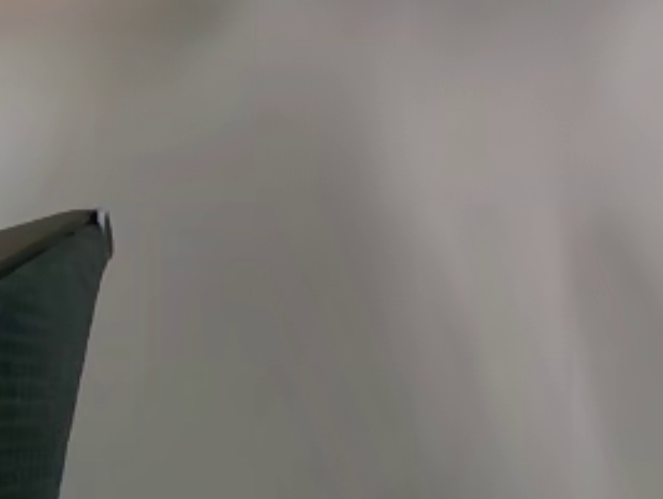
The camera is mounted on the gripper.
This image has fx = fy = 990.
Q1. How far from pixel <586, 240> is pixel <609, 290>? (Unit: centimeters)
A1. Roughly 1 cm.

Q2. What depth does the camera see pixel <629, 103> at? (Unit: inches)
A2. Close to 7 in.

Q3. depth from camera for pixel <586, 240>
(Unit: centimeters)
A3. Looks like 15 cm.

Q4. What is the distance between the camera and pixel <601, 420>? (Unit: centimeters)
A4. 13 cm or so.

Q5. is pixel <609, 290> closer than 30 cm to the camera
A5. Yep.

